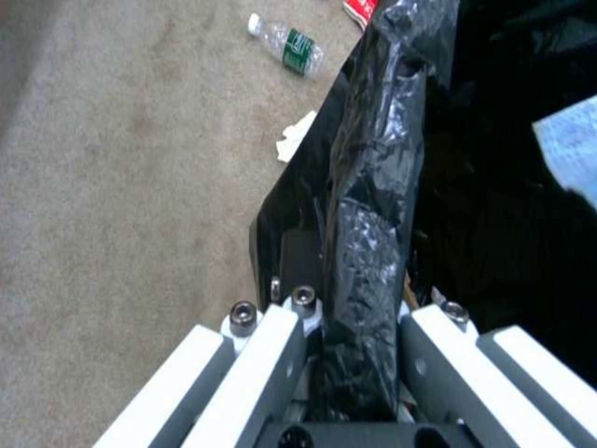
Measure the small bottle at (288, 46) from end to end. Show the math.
Physical span ~ 17.4 cm
Endpoints: (248, 22), (320, 65)
Apparent span = sqrt((320 - 248)**2 + (65 - 22)**2) = 84 px
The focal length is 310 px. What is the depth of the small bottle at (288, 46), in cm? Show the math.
Depth = focal length * physical span / apparent span = 310 * 17.4 / 84 = 64.2 cm
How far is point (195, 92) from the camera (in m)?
0.604
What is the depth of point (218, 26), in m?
0.674
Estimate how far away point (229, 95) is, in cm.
62.5
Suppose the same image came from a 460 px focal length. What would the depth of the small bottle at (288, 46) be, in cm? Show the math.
Depth = focal length * physical span / apparent span = 460 * 17.4 / 84 = 95.3 cm
